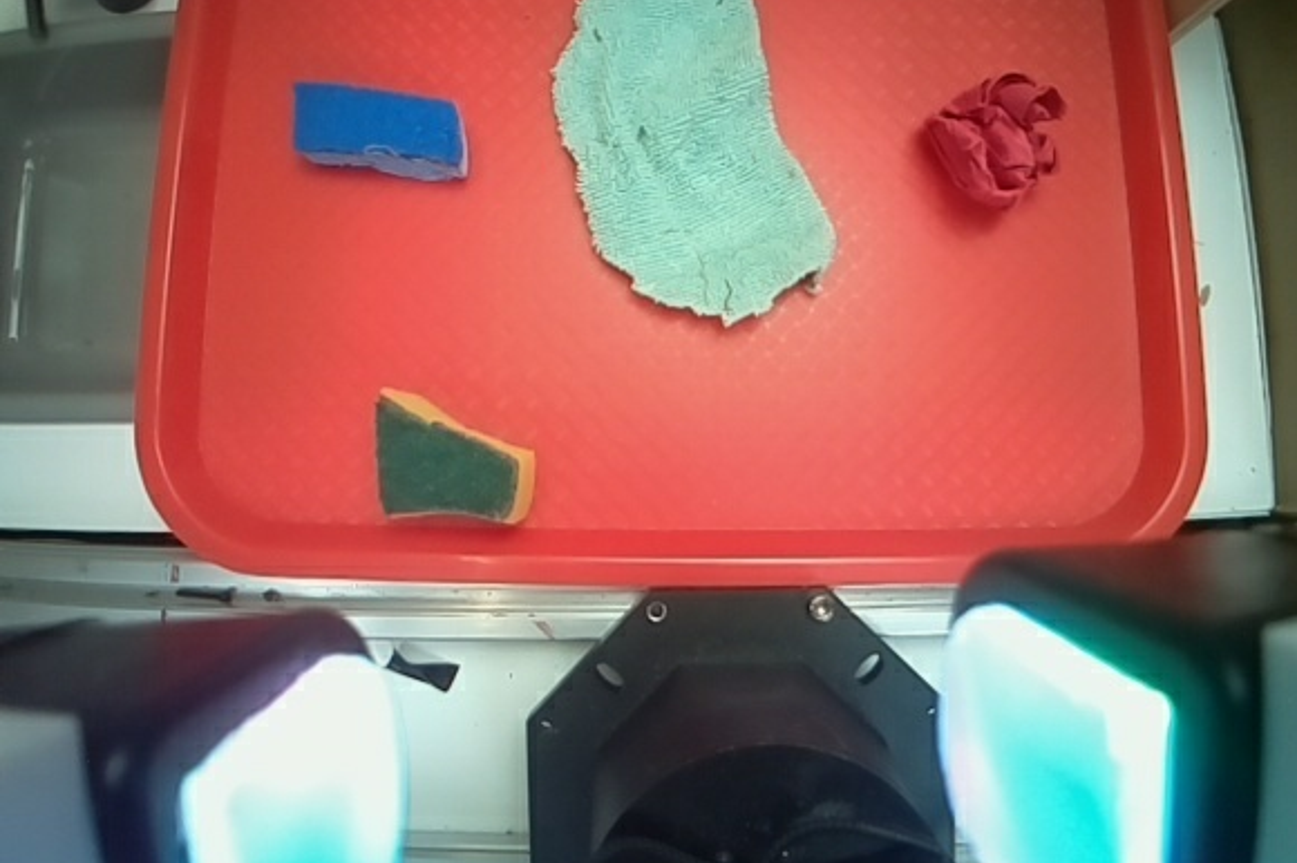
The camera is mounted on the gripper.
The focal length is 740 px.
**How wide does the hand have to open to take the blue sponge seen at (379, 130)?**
approx. 3.1 cm

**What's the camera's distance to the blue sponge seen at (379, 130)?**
approx. 27.2 cm

